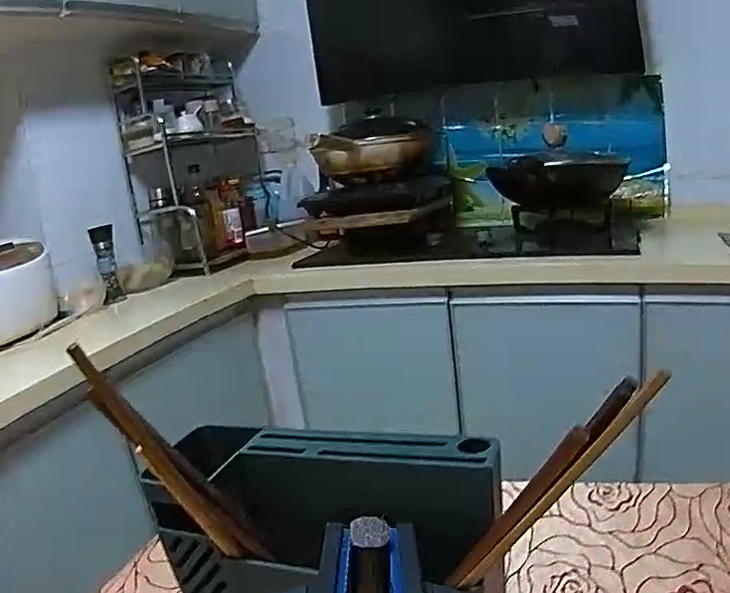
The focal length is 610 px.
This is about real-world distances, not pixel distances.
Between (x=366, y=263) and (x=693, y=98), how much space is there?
0.949 metres

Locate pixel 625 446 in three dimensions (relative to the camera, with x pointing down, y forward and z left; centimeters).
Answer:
(27.8, 108.9, -50.8)

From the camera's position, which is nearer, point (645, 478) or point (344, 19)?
point (645, 478)

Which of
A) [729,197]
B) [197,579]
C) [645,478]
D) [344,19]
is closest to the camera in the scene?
[197,579]

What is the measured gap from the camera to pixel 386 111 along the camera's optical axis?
1.679 m

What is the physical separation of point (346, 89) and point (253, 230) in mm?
464

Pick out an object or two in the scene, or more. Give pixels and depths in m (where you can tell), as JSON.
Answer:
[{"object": "black wok", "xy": [559, 176], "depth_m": 1.163}, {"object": "wire spice rack", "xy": [176, 161]}, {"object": "cream L-shaped countertop", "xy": [196, 310], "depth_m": 1.147}]

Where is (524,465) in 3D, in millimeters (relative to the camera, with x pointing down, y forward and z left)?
(338, 1187, -328)

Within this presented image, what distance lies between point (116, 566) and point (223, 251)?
89.0 centimetres

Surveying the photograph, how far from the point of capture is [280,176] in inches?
69.19

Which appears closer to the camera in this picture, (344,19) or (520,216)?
(520,216)

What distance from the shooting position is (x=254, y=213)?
168.6 centimetres

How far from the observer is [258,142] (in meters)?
1.842

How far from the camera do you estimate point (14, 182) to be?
1.253 metres

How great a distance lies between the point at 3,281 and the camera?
3.433ft

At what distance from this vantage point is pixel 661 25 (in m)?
1.330

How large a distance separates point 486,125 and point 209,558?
1457mm

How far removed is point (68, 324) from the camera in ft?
3.904
